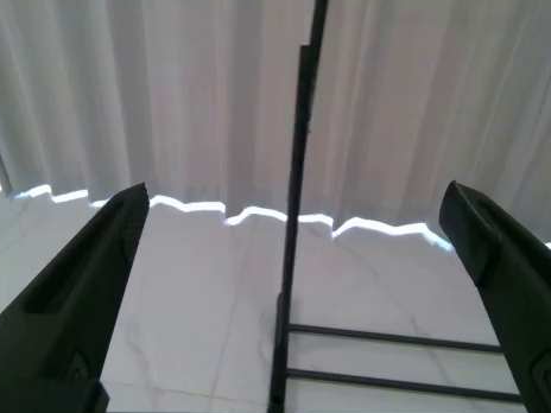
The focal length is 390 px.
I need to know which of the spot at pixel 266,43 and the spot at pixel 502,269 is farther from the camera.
the spot at pixel 266,43
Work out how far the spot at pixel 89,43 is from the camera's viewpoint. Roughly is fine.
1.2 m
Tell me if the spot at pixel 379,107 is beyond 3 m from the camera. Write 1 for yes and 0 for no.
0
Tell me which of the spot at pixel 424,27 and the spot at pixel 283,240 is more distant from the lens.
the spot at pixel 283,240
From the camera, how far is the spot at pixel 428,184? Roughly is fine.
1.4 m
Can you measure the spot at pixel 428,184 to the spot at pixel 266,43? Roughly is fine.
0.8 m
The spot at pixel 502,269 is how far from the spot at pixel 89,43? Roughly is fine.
1.4 m
